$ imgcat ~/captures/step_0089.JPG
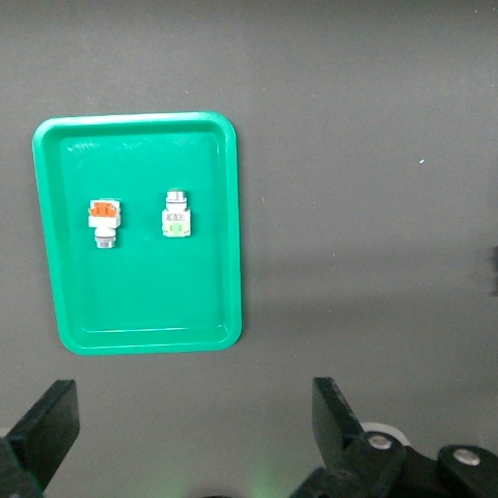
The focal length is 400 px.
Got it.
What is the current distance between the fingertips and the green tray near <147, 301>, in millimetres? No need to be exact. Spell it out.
four hundred forty-six millimetres
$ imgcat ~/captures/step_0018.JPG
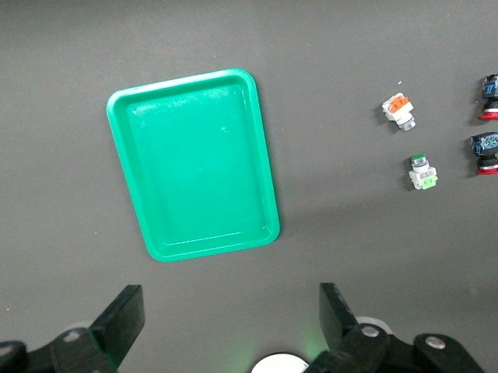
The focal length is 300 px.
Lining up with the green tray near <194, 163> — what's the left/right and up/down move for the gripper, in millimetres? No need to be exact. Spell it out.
ninety-eight millimetres left / seventy-six millimetres up
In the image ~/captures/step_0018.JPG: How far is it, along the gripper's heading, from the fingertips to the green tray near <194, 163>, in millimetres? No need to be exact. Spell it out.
four hundred twenty millimetres
